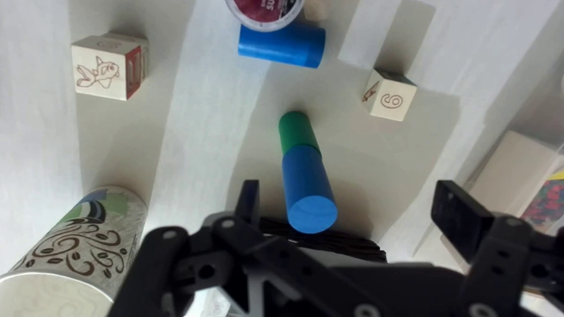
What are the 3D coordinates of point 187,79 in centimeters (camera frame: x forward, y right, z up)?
(26.0, -7.8, 6.4)

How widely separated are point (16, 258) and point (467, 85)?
18.82 inches

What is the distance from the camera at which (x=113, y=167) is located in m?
0.296

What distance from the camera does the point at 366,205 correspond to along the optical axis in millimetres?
341

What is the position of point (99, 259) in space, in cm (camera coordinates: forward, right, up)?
(22.9, -13.1, -7.1)

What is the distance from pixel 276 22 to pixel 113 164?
0.198m

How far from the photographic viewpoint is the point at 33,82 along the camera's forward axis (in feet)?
0.829

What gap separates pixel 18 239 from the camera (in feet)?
1.088

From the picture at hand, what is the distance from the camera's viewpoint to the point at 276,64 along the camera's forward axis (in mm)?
259

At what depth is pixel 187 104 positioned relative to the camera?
0.887ft

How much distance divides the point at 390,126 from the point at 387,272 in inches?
8.69

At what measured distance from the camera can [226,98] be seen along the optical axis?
270 mm

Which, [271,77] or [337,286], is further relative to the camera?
[271,77]

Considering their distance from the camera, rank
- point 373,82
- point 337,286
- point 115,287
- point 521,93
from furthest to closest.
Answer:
point 521,93
point 373,82
point 115,287
point 337,286

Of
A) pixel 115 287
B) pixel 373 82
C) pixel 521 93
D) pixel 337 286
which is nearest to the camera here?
pixel 337 286

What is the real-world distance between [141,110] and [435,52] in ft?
0.809

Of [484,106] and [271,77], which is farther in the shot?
[484,106]

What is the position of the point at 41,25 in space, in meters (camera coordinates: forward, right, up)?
(0.233, -0.174, 0.097)

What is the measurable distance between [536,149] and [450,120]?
68mm

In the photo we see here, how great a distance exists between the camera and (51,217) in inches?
12.63

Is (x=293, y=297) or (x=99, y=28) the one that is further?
(x=99, y=28)

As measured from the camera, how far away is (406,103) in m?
0.252

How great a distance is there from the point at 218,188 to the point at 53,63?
0.166 m
